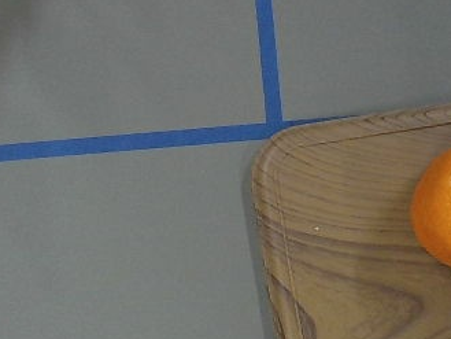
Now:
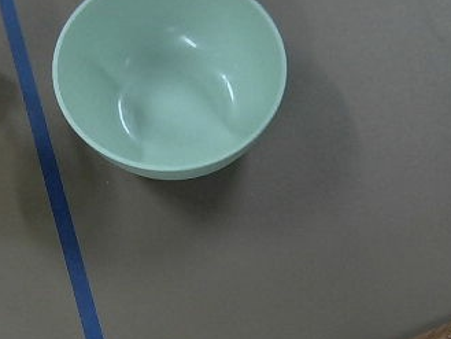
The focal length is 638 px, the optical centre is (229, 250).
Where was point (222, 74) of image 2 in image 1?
out of view
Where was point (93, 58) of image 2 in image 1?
out of view
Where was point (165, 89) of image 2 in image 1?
out of view
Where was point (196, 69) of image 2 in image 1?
out of view
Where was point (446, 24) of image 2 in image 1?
out of view
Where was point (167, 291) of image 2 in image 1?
out of view
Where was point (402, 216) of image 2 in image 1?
out of view
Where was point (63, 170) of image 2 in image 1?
out of view
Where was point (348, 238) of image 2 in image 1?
out of view
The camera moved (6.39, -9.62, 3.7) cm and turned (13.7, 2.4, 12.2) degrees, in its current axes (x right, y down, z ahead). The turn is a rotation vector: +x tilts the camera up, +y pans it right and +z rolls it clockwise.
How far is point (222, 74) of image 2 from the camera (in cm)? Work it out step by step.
Same point in image 1: out of view, so can't triangulate
Depth by eye ≈ 41.0 cm
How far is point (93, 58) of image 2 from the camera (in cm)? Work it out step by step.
Same point in image 1: out of view, so can't triangulate
Depth by eye ≈ 38.3 cm
